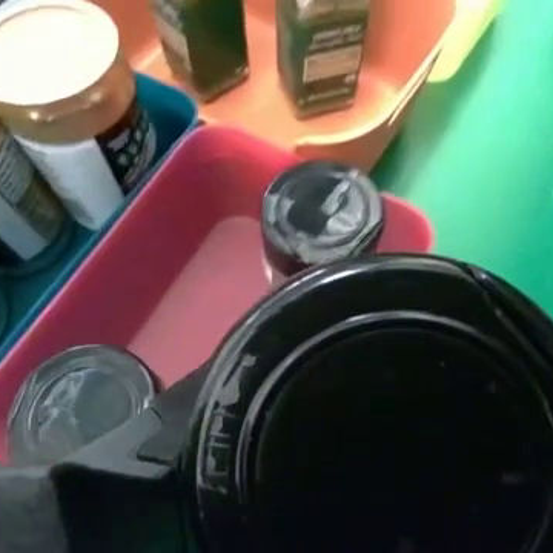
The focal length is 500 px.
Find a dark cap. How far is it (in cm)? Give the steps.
Pixel: (321, 200)
Edge pixels: (263, 228), (378, 195)
Size in the image = √((378 − 263)² + (228 − 195)²) = 120 px
Physical size ≈ 4.2 cm
Distance = focal length × physical size / size in the image = 500 × 4.2 / 120 = 17.5 cm
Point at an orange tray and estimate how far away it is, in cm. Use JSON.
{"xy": [349, 135], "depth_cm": 22.1}
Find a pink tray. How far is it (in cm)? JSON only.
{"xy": [168, 281], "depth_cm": 27.0}
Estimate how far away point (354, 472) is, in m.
0.062
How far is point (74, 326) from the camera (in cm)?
21.7
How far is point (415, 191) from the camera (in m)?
0.307
